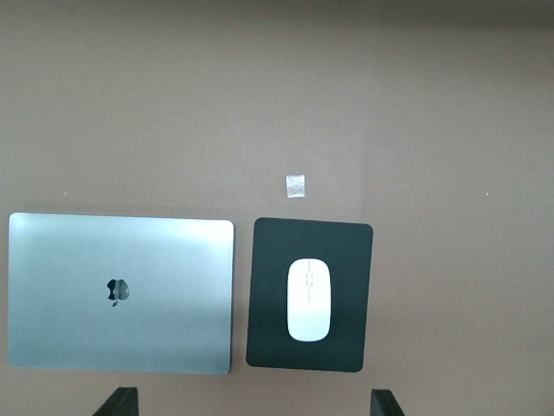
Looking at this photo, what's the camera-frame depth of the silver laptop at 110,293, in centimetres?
Approximately 52.5 centimetres.
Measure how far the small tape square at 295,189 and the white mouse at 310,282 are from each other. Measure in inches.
Estimated: 5.0 inches.
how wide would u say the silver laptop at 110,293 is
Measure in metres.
About 0.205 metres, judging by the image.
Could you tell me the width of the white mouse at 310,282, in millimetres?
I'd estimate 58 millimetres.
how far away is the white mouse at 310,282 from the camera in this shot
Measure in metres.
The white mouse at 310,282 sits about 0.532 metres away.
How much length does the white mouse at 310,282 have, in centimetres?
11.2 centimetres, roughly.
